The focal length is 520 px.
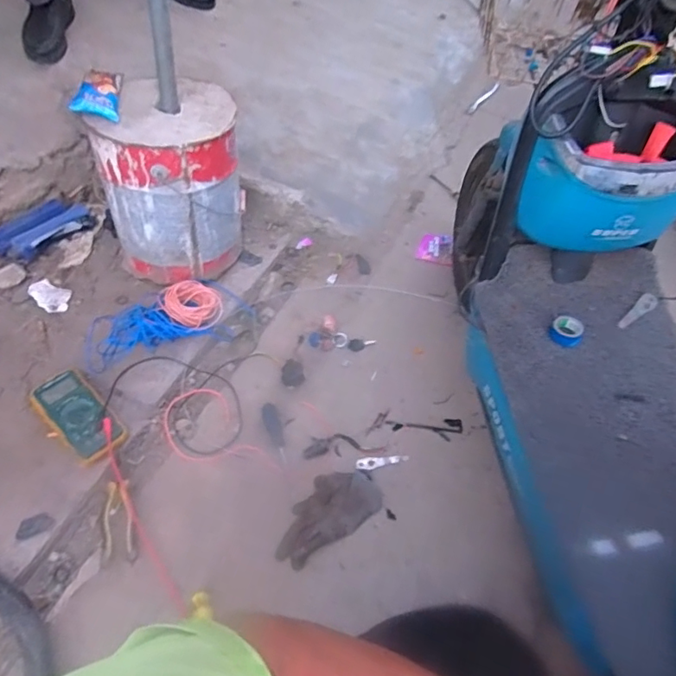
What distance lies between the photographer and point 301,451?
0.974 m

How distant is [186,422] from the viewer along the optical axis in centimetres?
102.9

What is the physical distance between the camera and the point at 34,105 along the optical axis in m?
1.361

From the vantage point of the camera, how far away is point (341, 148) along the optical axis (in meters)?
1.502

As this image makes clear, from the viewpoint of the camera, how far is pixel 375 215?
4.602ft

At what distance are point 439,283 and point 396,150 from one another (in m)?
0.504

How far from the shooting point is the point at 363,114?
63.64 inches

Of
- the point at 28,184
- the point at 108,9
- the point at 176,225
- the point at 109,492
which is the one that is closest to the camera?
the point at 109,492

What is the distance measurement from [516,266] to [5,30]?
152.5 centimetres

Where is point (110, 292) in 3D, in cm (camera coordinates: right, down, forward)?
(-52.8, -10.5, 121.4)

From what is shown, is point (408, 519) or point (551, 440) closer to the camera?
point (551, 440)

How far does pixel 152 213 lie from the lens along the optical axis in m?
1.053

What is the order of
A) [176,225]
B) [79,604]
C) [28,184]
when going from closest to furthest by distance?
[79,604], [176,225], [28,184]

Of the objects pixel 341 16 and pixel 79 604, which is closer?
pixel 79 604

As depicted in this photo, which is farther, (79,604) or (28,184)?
(28,184)

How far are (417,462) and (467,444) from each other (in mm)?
104

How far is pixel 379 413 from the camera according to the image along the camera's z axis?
3.361ft

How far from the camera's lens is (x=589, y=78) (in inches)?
24.86

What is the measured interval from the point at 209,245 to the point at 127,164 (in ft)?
0.770

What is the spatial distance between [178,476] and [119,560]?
16.6 cm

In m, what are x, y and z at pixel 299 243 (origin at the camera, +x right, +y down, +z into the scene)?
(-0.099, -0.244, 1.353)

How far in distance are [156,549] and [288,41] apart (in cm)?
160.0

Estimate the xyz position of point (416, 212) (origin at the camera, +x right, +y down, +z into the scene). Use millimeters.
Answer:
(216, -348, 1450)
